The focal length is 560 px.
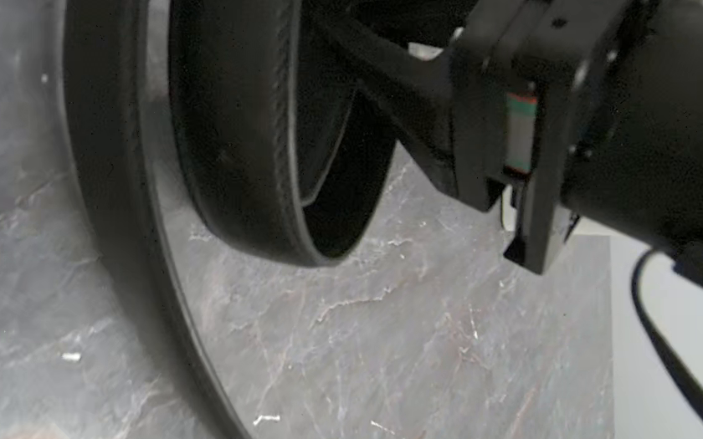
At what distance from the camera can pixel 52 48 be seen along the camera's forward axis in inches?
5.28

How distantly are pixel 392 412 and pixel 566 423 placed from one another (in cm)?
29.5

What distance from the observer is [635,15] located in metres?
0.152

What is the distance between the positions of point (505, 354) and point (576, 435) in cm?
18.9

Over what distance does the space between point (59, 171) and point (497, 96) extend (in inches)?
4.36

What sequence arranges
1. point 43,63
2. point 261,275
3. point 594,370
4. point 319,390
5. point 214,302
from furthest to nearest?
point 594,370, point 319,390, point 261,275, point 214,302, point 43,63

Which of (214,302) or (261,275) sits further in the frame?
(261,275)

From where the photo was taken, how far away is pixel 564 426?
0.538m

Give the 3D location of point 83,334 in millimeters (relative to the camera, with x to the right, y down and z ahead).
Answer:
(-74, 31, 146)

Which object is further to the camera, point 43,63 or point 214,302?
point 214,302

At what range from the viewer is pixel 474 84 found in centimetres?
14.4

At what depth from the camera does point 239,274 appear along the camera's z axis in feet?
0.659

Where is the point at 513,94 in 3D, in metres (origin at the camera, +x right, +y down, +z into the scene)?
(0.034, -0.027, 0.141)

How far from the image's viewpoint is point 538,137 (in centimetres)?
14.7

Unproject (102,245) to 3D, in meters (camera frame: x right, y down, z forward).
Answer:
(-0.068, 0.007, 0.144)

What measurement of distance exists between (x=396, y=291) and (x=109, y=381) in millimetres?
170

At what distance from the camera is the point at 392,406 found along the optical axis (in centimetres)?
29.7

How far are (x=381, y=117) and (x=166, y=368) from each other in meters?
0.111

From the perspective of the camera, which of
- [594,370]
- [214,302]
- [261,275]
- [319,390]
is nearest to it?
[214,302]

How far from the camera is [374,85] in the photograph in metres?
0.185

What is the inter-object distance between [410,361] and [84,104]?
22.8 cm

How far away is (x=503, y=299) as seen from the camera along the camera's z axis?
41.9 cm
